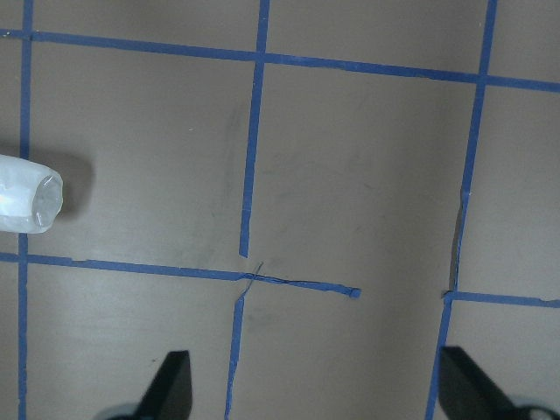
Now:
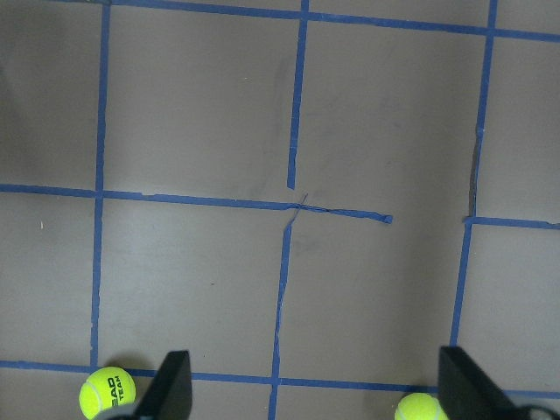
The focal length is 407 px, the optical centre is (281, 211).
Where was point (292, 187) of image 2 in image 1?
[245, 255]
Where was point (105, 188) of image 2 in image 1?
[29, 252]
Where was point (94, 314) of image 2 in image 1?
[21, 390]
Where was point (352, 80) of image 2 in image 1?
[316, 133]
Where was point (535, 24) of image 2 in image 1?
[536, 70]
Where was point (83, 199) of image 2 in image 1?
[4, 264]
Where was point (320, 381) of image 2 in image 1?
out of view
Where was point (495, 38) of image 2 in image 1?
[487, 87]
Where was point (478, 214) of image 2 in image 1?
[459, 289]
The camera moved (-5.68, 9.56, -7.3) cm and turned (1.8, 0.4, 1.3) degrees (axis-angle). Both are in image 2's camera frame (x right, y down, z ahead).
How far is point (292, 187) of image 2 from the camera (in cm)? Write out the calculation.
Same point in image 1: (245, 255)
Lens distortion: small
Without the rotation = (245, 255) rotated by (-1.8, -0.4, -1.3) degrees = (243, 269)
Parallax in y = 269 - 187 = 82 px
Pixels from centre = 269 - 211 = 58 px
Depth = (focal length × move down - pixels from centre × move ahead) / parallax = (407 × 9.56 - 58 × (-7.3)) / 82 = (3890.92 - (-423.4)) / 82 = 4314.32 / 82 = 52.6 cm
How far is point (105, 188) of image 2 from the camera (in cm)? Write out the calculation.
Same point in image 1: (29, 252)
Lens distortion: small
Without the rotation = (29, 252) rotated by (-1.8, -0.4, -1.3) degrees = (25, 271)
Parallax in y = 271 - 188 = 83 px
Pixels from centre = 271 - 211 = 60 px
Depth = (focal length × move down - pixels from centre × move ahead) / parallax = (407 × 9.56 - 60 × (-7.3)) / 83 = (3890.92 - (-438)) / 83 = 4328.92 / 83 = 52.2 cm
